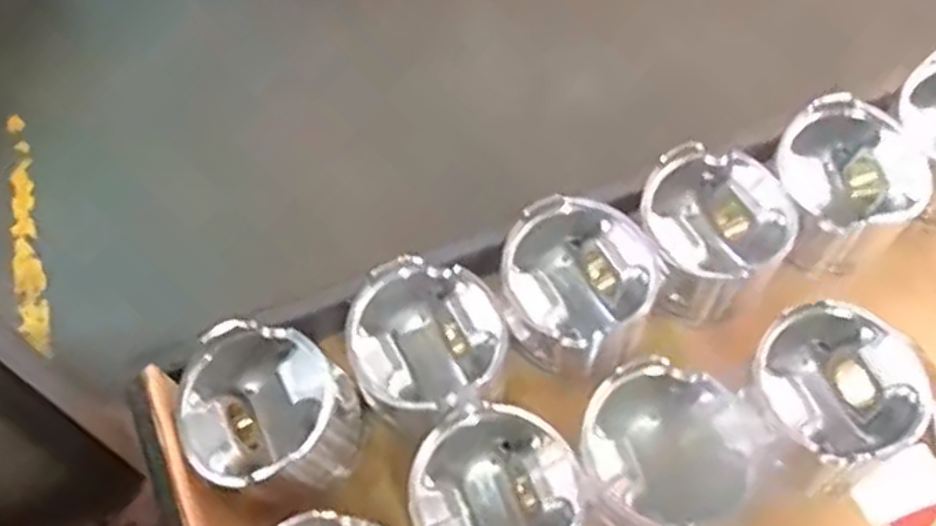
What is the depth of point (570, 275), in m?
0.619
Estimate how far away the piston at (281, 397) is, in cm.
62.4
